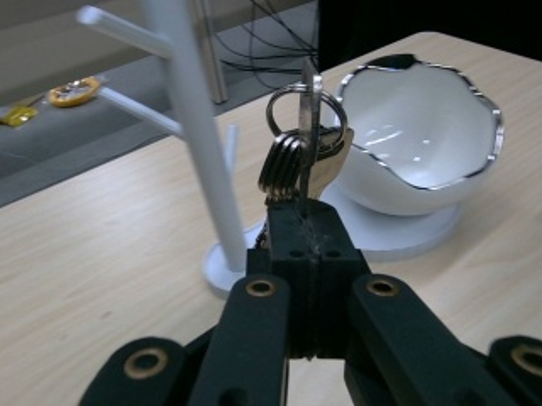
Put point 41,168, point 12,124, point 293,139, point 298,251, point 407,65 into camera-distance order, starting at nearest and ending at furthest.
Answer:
point 298,251
point 293,139
point 407,65
point 41,168
point 12,124

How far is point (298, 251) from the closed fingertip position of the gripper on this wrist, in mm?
29

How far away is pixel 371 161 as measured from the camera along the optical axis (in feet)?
0.834

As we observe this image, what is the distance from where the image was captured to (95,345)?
10.76 inches

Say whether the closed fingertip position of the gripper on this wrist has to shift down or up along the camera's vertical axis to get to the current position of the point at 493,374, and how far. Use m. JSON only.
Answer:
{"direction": "down", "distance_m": 0.019}

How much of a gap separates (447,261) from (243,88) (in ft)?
5.759

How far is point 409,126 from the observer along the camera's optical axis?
332 millimetres

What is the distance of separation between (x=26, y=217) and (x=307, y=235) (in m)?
0.401

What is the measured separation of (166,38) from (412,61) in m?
0.207

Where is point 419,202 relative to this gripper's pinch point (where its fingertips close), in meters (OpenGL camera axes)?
(0.099, 0.008, -0.154)

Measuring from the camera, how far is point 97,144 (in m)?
1.733

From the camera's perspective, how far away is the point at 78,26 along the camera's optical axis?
1.355 m

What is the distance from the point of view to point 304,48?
207.6 centimetres

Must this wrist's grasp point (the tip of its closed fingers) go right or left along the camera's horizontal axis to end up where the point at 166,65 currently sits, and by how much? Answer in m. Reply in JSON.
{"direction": "left", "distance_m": 0.057}

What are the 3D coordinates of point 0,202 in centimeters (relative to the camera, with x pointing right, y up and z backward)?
(-111.6, 0.3, -150.2)

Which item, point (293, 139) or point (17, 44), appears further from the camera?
point (17, 44)

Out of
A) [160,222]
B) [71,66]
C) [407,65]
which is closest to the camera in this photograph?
[407,65]

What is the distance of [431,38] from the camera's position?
23.73 inches

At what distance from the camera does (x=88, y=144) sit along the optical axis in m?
1.741

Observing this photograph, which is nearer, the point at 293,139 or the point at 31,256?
the point at 293,139

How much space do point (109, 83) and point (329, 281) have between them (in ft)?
7.855

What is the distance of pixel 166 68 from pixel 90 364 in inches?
8.59

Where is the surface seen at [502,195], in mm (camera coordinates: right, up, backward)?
(213, 7, -337)

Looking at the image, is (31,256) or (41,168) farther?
(41,168)

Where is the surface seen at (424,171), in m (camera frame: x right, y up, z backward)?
(0.134, 0.027, -0.321)

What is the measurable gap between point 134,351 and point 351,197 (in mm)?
259

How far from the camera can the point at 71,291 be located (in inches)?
12.25
